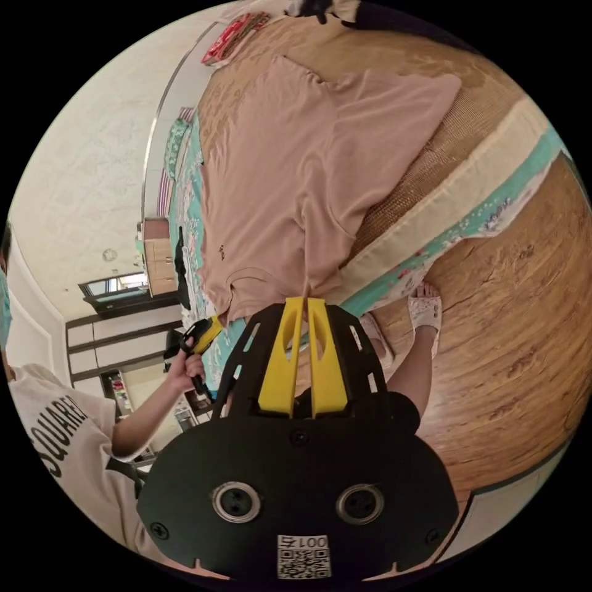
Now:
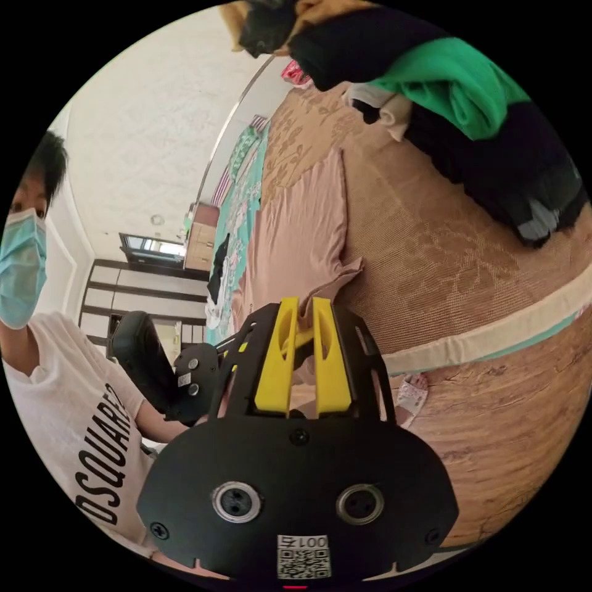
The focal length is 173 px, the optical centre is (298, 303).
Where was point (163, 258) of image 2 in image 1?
[128, 295]
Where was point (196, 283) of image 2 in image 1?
[169, 309]
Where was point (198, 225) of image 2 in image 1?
[151, 241]
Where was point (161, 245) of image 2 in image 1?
[122, 281]
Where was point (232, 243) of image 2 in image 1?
[186, 230]
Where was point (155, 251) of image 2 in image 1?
[119, 290]
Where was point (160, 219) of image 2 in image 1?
[112, 252]
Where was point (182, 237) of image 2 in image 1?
[140, 263]
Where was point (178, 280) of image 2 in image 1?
[151, 312]
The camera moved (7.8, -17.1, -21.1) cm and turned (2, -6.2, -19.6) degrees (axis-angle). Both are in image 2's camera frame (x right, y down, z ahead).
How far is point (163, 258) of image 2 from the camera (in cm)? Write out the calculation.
In image 1: (128, 295)
Lens distortion: too large to triangulate
Depth ~ 297.6 cm
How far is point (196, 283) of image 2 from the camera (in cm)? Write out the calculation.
In image 1: (169, 309)
Lens distortion: too large to triangulate
Depth ~ 382.1 cm
